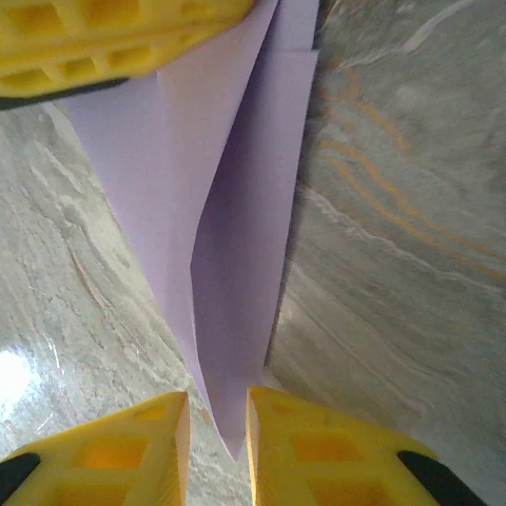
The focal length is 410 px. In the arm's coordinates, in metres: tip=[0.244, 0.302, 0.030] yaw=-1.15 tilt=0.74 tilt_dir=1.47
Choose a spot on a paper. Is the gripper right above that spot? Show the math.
Paper: at (234, 242)
Spot straight below the gripper: (249, 389)
Error right in the picture ~ -0.003 m
Error up in the picture ~ 0.037 m
Picture right, in the arm's axes = (cos(yaw), sin(yaw)) = (cos(-1.15), sin(-1.15)) = (0.408, -0.913)
Picture up, in the arm's axes = (-sin(yaw), cos(yaw)) = (0.913, 0.408)
Move = error right * picture right + error up * picture up = -0.003 * (0.408, -0.913) + 0.037 * (0.913, 0.408) = (0.033, 0.018) m
New position = tip + move = (0.244, 0.302) + (0.033, 0.018) = (0.277, 0.320) m
Length of the move = sqrt(0.033**2 + 0.018**2) = 0.038 m
Lined up (within 0.02 m)? 0.038 >= 0.02, so no
